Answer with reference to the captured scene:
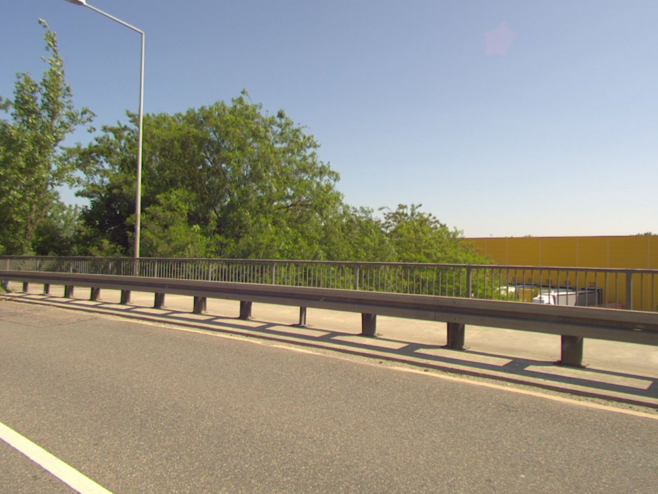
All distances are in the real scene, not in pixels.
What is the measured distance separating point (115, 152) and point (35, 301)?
15.2m

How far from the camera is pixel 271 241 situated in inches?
687

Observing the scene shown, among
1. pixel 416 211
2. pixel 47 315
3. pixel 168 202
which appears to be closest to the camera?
pixel 47 315

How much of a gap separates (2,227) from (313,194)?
1378 centimetres

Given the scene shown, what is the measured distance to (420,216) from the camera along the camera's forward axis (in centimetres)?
3517

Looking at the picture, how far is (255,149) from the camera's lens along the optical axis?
867 inches

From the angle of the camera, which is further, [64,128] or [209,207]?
[64,128]

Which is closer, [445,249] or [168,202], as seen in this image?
[168,202]

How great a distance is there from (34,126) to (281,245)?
1214cm

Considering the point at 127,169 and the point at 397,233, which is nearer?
the point at 127,169

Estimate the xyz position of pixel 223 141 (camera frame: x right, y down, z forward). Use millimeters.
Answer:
(-4357, -4211, 19861)

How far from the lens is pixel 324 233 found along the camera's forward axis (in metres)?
21.1

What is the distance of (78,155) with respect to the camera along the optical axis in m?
26.6

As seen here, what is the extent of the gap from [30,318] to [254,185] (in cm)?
1061

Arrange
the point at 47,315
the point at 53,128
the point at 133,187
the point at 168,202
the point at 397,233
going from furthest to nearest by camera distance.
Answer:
the point at 397,233
the point at 53,128
the point at 133,187
the point at 168,202
the point at 47,315

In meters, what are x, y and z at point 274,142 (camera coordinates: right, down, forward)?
(-2.62, -4.84, 23.06)

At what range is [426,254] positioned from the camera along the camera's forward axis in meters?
29.8

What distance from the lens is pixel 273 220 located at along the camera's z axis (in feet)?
66.1

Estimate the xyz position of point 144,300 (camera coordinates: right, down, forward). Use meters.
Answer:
(-4.70, 1.32, 12.31)

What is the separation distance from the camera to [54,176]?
2158cm

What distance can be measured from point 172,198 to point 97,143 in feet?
34.6

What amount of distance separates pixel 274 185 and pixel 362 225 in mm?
5745

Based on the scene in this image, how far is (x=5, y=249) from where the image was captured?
23653 mm
